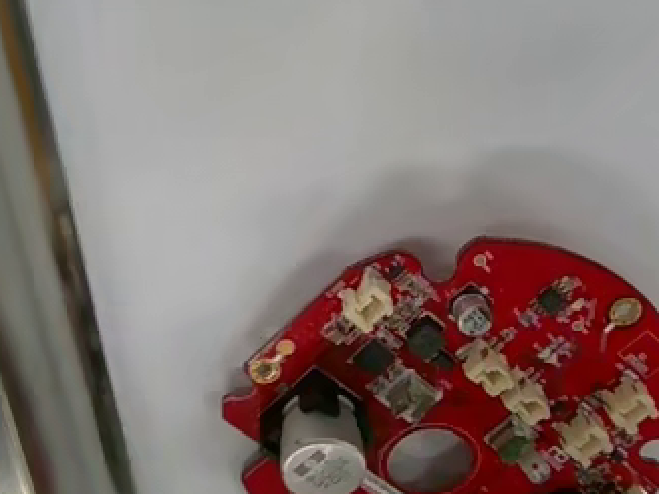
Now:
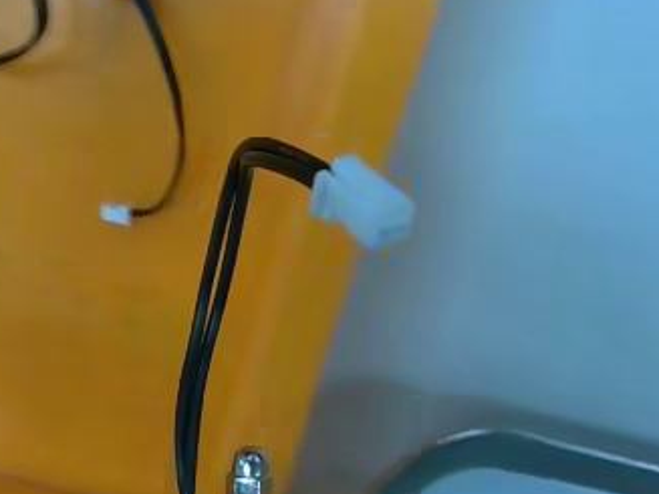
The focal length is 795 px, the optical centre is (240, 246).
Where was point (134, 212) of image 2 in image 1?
out of view
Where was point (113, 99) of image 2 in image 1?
out of view
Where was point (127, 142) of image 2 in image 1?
out of view
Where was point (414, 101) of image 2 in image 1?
out of view
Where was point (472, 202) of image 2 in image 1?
out of view
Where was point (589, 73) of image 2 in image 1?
out of view
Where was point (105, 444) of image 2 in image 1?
out of view
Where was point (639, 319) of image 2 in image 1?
out of view
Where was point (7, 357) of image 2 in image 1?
out of view
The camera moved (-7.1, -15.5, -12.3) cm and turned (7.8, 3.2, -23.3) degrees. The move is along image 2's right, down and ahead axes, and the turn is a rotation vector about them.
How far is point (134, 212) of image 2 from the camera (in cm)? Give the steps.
In image 1: out of view, so can't triangulate
Estimated depth ≈ 22.7 cm
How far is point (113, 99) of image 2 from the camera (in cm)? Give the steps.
In image 1: out of view, so can't triangulate
Estimated depth ≈ 22.1 cm
